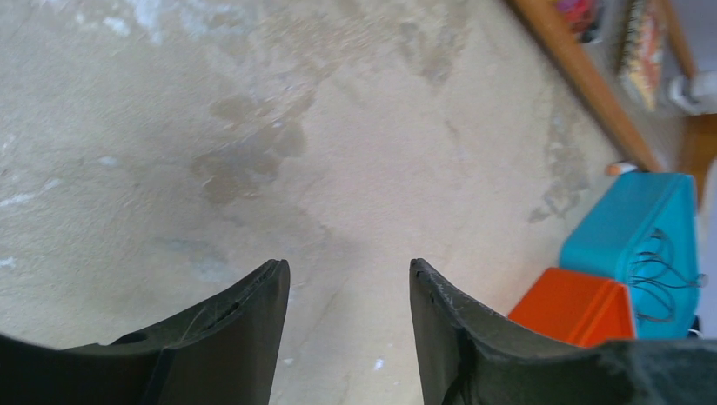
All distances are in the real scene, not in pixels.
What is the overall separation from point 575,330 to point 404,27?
24.8 cm

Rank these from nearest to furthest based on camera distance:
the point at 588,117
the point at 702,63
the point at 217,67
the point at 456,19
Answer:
the point at 217,67 → the point at 456,19 → the point at 588,117 → the point at 702,63

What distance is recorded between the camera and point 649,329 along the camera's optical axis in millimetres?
432

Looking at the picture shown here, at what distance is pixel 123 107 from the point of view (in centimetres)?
14.9

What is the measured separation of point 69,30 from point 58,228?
73 mm

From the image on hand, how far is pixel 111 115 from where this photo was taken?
148 mm

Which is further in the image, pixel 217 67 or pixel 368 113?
pixel 368 113

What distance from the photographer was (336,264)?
21.1cm

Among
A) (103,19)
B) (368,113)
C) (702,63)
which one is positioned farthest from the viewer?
(702,63)

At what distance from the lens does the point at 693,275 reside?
438 mm

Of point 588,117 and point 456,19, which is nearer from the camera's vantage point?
point 456,19

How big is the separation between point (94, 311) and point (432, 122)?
0.205m

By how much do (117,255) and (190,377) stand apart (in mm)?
110

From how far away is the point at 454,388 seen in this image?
78 mm

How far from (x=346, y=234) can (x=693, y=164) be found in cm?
56.1

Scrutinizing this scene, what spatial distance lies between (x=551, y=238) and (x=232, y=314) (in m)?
0.331

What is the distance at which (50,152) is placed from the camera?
13.8cm

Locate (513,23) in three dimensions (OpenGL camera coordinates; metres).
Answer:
(0.122, 0.141, -0.289)

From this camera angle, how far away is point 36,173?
136mm

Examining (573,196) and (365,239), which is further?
(573,196)

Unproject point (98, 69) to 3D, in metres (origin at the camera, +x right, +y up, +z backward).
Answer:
(-0.099, 0.051, -0.144)

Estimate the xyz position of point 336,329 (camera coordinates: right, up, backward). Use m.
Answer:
(-0.013, -0.073, -0.214)

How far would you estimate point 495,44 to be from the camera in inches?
10.96
